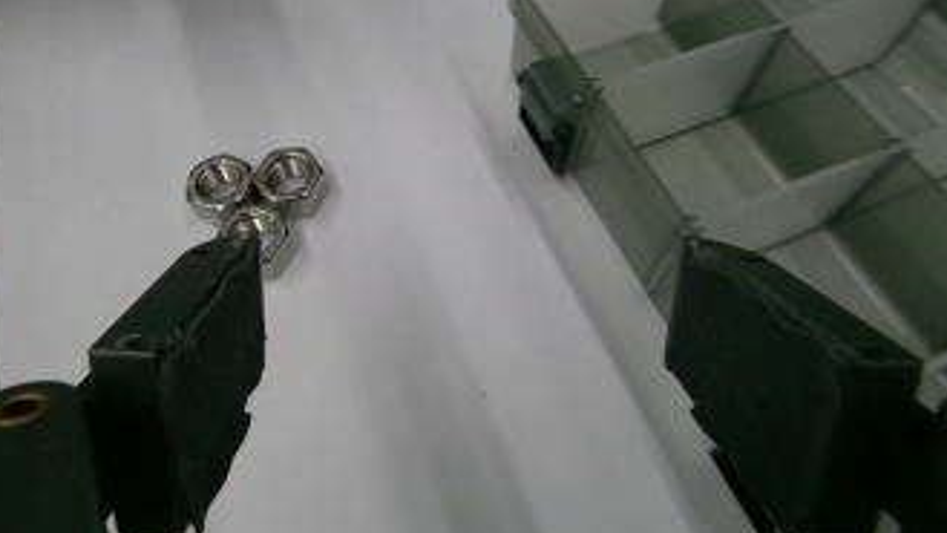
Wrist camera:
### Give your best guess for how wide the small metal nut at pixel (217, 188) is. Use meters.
0.022

